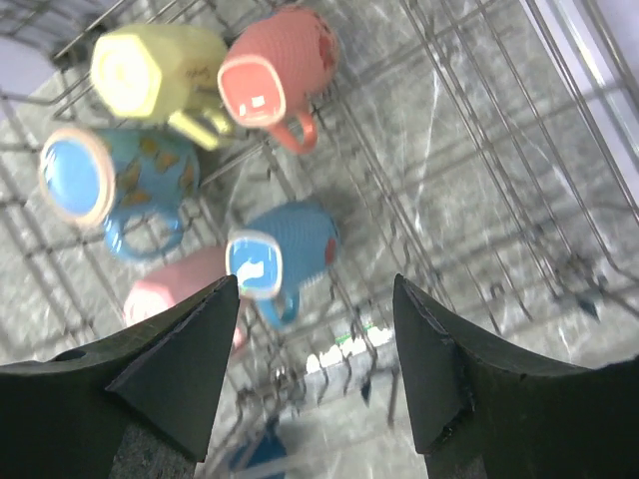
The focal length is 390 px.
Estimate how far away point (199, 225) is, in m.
0.474
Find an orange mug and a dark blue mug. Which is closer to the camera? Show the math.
Orange mug: at (281, 62), depth ~ 27.5 cm
Dark blue mug: at (287, 246), depth ~ 30.5 cm
Depths: 27.5 < 30.5
Closer to the camera: orange mug
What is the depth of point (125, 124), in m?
0.476
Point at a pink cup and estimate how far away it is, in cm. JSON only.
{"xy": [176, 281], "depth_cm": 33.4}
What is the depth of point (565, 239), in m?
0.386
